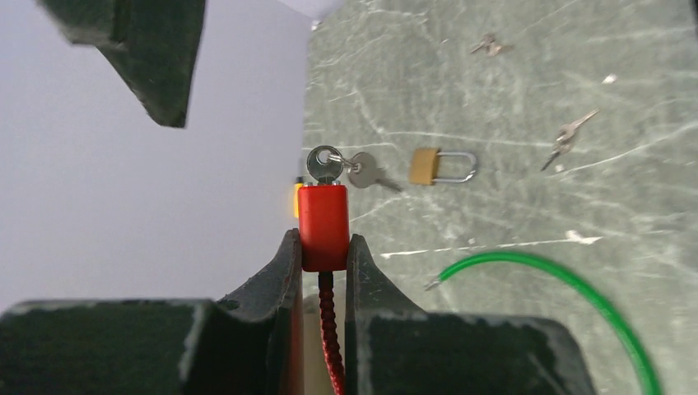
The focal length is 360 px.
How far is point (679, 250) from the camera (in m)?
0.32
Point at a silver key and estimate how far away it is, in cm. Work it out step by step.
Pixel: (360, 180)
Edges: (361, 188), (382, 169)
Size in the image = √((382 - 361)² + (188 - 169)²) = 28 px
Actual size ≈ 5.6 cm
Distance = focal length · actual size / size in the image = 360 · 5.6 / 28 = 72.0 cm
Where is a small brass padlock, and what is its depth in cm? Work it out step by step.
Pixel: (427, 155)
Edges: (442, 151), (442, 182)
Size in the image = 182 - 151 = 31 px
Actual size ≈ 4.7 cm
Distance = focal length · actual size / size in the image = 360 · 4.7 / 31 = 54.6 cm
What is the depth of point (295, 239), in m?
0.12
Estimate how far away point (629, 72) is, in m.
0.37
